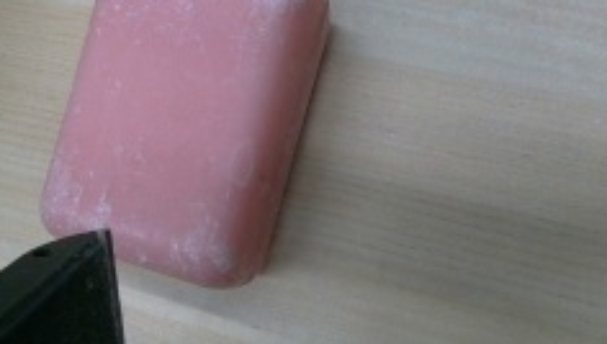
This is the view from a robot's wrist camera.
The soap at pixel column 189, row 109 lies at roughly 12.9 centimetres from the camera.
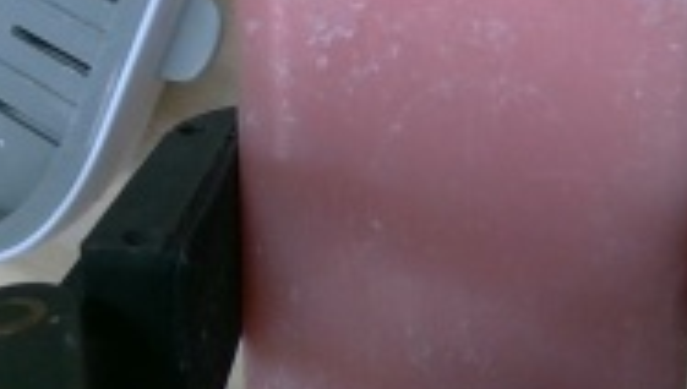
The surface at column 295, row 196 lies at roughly 8.4 centimetres from the camera.
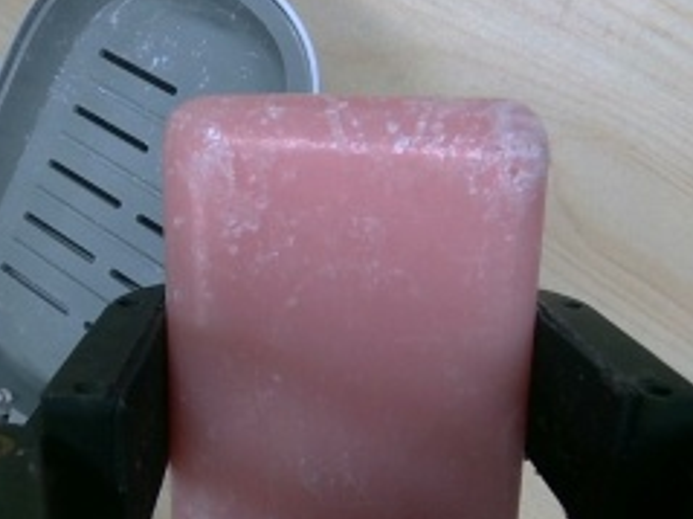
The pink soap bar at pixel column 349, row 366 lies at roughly 8.2 centimetres from the camera.
